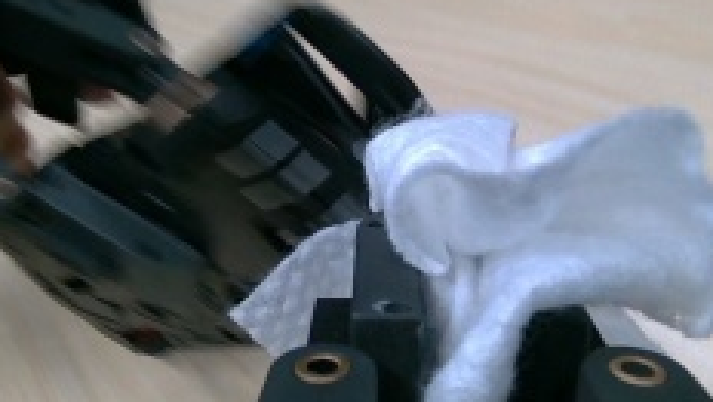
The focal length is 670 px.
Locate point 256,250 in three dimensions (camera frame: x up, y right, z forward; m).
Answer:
(-0.011, -0.022, 0.151)

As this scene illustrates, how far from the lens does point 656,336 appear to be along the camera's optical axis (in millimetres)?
184

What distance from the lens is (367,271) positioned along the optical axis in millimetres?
84

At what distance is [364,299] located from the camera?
0.078 metres

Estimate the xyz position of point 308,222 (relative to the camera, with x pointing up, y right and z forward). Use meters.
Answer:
(-0.004, -0.010, 0.139)

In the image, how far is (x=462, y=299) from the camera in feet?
0.281

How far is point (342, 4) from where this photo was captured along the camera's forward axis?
15.93 inches

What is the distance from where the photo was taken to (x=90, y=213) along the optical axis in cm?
14.7

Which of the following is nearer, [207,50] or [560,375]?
[560,375]

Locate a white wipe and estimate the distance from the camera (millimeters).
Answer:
[554,225], 88 millimeters

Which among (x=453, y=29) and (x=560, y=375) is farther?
(x=453, y=29)

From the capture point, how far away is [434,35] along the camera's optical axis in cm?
34.3

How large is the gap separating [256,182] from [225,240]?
0.023 m

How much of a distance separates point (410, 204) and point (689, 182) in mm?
38

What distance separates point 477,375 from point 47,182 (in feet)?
0.361

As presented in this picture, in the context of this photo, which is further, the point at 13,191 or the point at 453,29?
the point at 453,29

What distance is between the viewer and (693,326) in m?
0.090

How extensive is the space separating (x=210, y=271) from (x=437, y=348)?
0.280 ft
